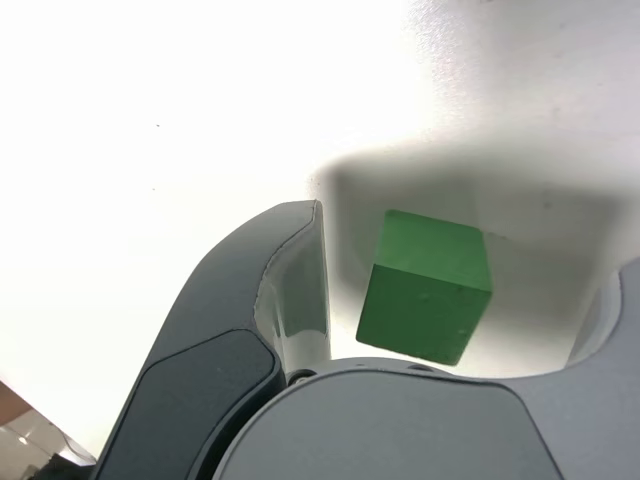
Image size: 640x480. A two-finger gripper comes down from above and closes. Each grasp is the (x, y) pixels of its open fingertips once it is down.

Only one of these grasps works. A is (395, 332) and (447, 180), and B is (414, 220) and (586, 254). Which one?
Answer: A

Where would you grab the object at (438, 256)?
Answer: [[346, 251], [496, 286]]

